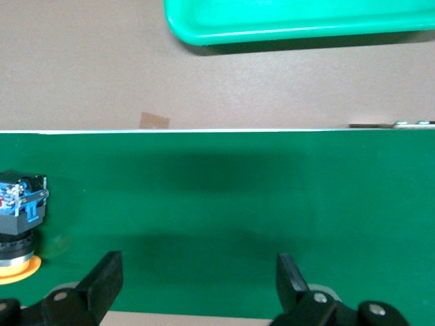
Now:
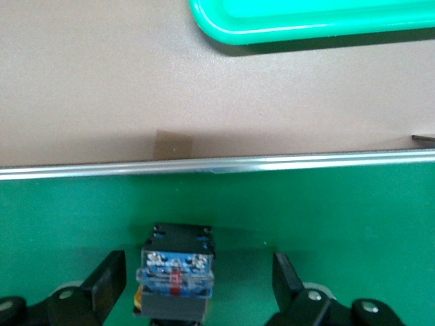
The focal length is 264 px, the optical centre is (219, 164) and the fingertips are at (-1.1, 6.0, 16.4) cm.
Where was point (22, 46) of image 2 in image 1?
[46, 45]
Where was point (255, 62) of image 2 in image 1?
[219, 61]
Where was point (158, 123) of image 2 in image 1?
[143, 106]
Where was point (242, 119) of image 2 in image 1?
[208, 106]
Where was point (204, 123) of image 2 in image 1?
[179, 108]
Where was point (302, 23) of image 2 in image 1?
[250, 29]
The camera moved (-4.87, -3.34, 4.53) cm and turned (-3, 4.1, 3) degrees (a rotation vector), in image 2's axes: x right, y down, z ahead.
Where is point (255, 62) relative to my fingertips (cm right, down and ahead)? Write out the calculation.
Same point in image 1: (219, 61)
Lens distortion: small
Corrected for the turn = (219, 61) rotated by (3, -4.1, -3) degrees = (194, 45)
Shift in x = 194 − 255 = -61 px
Pixels from centre = 194 − 219 = -25 px
Depth = (focal length × move right − pixels from centre × move ahead) / shift = (264 × (-4.87) − (-25) × 4.53) / (-61) = (-1285.68 − (-113.25)) / (-61) = -1172.43 / (-61) = 19.2 cm
Right of the camera = (x − centre x) × depth / focal length = (255 − 219) × 19.2 / 264 = 2.6 cm
Down from the camera = (y − centre y) × depth / focal length = (62 − 164) × 19.2 / 264 = -7.4 cm
From the fingertips = (right, down, depth) − fingertips = (2.6, -7.4, 19.2) − (-1.1, 6.0, 16.4) = (3.7, -13.4, 2.8) cm
Is that point where the fingertips would close? no
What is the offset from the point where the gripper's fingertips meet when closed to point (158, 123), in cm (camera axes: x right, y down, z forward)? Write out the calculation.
Same point in image 1: (143, 106)
Lens distortion: small
Corrected for the turn = (143, 106) rotated by (3, -4.1, -3) degrees = (118, 94)
Shift in x = 118 − 158 = -40 px
Pixels from centre = 118 − 219 = -101 px
Depth = (focal length × move right − pixels from centre × move ahead) / shift = (264 × (-4.87) − (-101) × 4.53) / (-40) = (-1285.68 − (-457.53)) / (-40) = -828.15 / (-40) = 20.7 cm
Right of the camera = (x − centre x) × depth / focal length = (158 − 219) × 20.7 / 264 = -4.8 cm
Down from the camera = (y − centre y) × depth / focal length = (123 − 164) × 20.7 / 264 = -3.2 cm
From the fingertips = (right, down, depth) − fingertips = (-4.8, -3.2, 20.7) − (-1.1, 6.0, 16.4) = (-3.7, -9.2, 4.3) cm
Is that point where the fingertips would close? no
